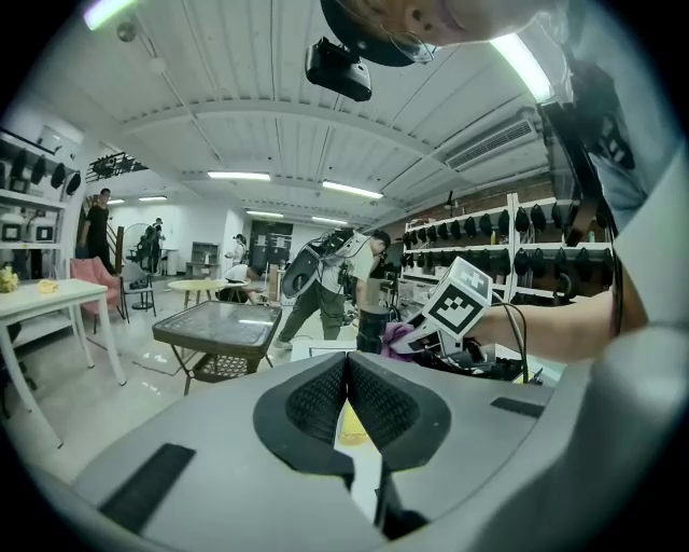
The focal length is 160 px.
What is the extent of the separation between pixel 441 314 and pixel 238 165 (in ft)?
13.45

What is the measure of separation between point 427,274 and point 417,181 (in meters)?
2.32

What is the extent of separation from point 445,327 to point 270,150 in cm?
344.6

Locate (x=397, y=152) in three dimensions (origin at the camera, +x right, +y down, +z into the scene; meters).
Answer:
(0.952, -2.086, 2.385)

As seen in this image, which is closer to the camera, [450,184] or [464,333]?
[464,333]

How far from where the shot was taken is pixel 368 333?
195mm

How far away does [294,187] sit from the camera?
353.9cm

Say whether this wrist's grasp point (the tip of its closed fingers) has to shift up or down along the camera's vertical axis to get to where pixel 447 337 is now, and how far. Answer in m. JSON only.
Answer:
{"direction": "down", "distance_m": 0.042}

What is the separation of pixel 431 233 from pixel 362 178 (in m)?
2.12

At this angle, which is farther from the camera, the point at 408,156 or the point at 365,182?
the point at 365,182

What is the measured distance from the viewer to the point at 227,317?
3.077 ft

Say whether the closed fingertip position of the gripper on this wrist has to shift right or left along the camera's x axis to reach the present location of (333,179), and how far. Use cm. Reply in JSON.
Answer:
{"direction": "left", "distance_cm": 24.9}

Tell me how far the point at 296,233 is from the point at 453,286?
5.10 metres

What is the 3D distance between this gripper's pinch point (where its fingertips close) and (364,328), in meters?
0.09

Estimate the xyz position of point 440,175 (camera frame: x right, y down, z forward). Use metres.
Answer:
(2.002, -1.986, 2.751)

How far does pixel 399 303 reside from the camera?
9.893 feet

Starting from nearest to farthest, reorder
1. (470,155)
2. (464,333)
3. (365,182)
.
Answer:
(464,333)
(470,155)
(365,182)

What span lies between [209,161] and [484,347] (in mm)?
4268

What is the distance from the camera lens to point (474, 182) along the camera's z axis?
2132mm

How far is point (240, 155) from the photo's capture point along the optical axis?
2376 mm

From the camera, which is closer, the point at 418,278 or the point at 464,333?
the point at 464,333

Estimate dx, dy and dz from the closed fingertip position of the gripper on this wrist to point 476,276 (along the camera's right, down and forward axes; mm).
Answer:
(172, -47, 74)

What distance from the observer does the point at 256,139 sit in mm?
2028

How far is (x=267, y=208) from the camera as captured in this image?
4.62 m

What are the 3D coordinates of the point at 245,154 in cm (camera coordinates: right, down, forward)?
(-182.5, -220.1, 238.5)

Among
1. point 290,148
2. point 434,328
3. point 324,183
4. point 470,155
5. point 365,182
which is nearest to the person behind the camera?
point 434,328

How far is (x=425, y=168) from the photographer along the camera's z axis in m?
2.71
